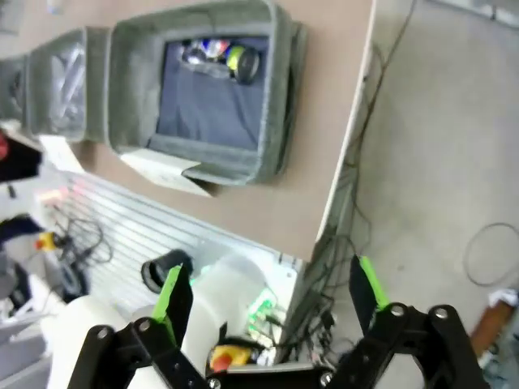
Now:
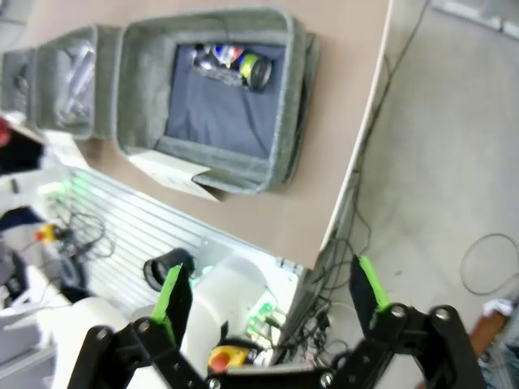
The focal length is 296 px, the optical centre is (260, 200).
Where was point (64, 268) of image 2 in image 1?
[65, 276]
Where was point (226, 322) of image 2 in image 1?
[225, 322]
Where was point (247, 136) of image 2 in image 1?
[238, 129]
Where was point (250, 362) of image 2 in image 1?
[254, 362]
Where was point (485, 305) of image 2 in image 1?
[490, 295]
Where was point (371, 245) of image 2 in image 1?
[372, 241]
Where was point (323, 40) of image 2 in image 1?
[311, 30]
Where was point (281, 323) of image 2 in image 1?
[282, 321]
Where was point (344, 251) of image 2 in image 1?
[345, 248]
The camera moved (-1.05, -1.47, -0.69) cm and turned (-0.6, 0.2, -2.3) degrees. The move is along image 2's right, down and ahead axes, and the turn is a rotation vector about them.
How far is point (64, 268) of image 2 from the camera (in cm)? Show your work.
In image 1: (65, 276)
Lens distortion: too large to triangulate
Depth ≈ 92.8 cm
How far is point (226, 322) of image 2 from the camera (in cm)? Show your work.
In image 1: (225, 322)
Lens distortion: too large to triangulate
Depth ≈ 49.1 cm
